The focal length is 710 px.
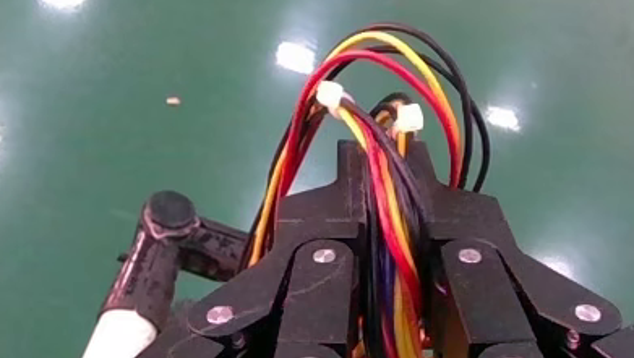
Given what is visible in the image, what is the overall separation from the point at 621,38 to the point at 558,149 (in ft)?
4.06

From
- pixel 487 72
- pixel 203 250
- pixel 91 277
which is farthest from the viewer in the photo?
pixel 487 72

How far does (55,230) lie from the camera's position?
1462mm

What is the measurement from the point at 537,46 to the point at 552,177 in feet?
2.89

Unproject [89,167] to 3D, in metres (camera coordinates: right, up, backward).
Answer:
(-0.514, 0.026, -1.614)

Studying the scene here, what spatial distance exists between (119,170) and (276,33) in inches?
34.09

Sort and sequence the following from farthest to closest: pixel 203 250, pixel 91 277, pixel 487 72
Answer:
pixel 487 72, pixel 91 277, pixel 203 250

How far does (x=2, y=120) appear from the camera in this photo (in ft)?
5.30

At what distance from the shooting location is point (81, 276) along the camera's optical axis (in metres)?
1.41

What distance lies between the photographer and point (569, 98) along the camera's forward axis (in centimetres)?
269.5

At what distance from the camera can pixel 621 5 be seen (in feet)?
11.85

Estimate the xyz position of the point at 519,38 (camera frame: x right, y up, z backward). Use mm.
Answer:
(844, 588, -2909)

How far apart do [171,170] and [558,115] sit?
4.994ft

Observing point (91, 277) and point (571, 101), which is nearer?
point (91, 277)

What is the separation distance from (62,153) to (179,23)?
0.69 meters

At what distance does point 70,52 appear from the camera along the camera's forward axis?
6.147 ft

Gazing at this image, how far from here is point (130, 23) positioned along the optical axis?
2.05 meters

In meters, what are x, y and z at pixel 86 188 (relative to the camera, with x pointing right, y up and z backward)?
(-0.506, -0.021, -1.569)

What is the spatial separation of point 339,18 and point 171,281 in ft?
7.32

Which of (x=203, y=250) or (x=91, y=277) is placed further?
(x=91, y=277)

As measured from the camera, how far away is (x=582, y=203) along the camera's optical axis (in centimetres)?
222.0

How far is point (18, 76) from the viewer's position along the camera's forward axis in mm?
1738

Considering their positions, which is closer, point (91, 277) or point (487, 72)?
point (91, 277)
